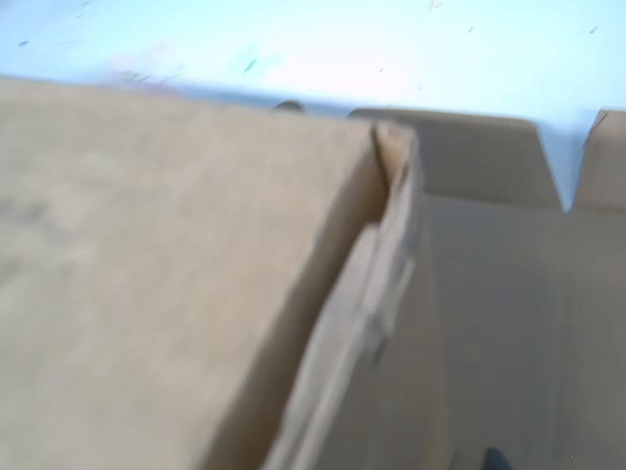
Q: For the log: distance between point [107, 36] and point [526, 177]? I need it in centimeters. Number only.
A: 39.7
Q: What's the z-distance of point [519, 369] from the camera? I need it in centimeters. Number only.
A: 17.5
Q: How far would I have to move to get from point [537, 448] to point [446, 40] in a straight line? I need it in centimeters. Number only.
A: 25.7
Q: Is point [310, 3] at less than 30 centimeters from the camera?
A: no
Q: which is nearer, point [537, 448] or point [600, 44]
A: point [537, 448]
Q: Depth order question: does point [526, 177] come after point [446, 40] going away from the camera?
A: no
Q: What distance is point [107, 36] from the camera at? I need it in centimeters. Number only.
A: 42.6
